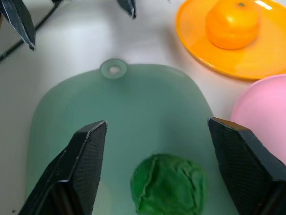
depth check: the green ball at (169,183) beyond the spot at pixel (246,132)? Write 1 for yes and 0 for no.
1

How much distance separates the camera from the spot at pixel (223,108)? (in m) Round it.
It's about 0.22 metres away.

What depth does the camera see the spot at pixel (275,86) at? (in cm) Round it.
I'd say 23 centimetres.

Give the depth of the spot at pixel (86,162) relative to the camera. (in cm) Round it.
Its depth is about 7 centimetres.

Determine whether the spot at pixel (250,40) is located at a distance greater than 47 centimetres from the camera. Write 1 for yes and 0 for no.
0

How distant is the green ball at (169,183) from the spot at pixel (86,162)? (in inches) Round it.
Straight line: 3 inches.

